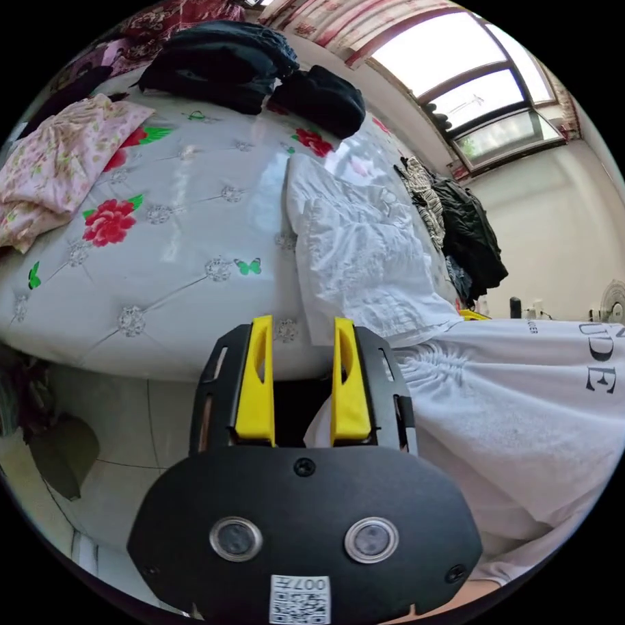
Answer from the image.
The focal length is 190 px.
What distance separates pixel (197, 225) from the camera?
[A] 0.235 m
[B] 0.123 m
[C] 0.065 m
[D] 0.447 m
[A] 0.235 m
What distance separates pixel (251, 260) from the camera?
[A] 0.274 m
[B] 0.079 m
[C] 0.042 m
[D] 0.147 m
[A] 0.274 m
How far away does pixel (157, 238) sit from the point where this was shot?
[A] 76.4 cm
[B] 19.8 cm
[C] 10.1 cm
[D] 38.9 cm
[B] 19.8 cm
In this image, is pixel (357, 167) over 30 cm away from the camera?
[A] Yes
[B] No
[A] Yes
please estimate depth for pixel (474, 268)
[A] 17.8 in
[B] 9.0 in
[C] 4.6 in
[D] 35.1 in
[D] 35.1 in
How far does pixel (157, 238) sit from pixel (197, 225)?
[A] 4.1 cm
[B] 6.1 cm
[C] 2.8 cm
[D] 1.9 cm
[B] 6.1 cm
